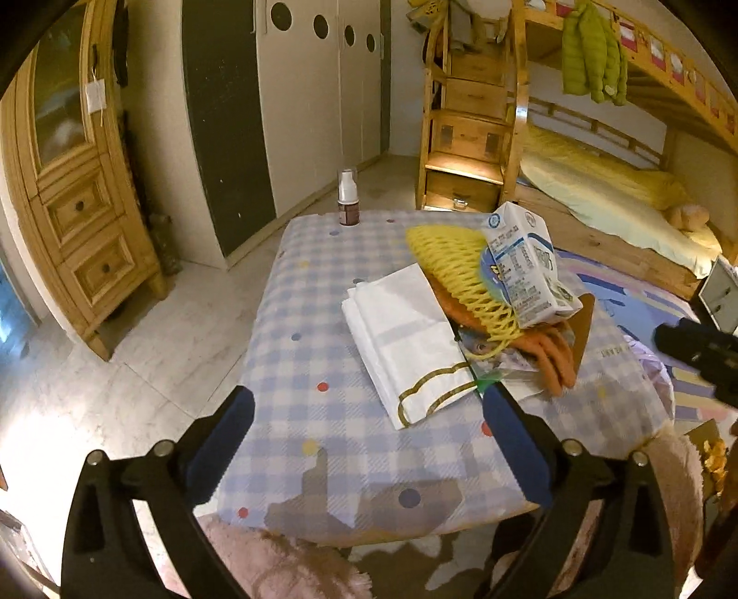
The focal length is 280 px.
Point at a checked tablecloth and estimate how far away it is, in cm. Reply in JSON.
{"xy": [323, 360], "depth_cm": 25.3}
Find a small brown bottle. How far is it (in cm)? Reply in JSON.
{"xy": [347, 198], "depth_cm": 41.1}
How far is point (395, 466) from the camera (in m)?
0.181
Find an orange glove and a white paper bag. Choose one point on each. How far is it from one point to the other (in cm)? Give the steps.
Orange glove: at (549, 355), depth ≈ 20.3 cm
White paper bag: at (406, 341), depth ≈ 22.4 cm
Difference across the image ≈ 12.3 cm
Depth difference = 22.4 - 20.3 = 2.1 cm
Distance = √(difference across the image² + depth difference²) = √(12.3² + 2.1²) = 12.5 cm
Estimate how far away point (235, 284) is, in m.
1.034
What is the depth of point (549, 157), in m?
1.553
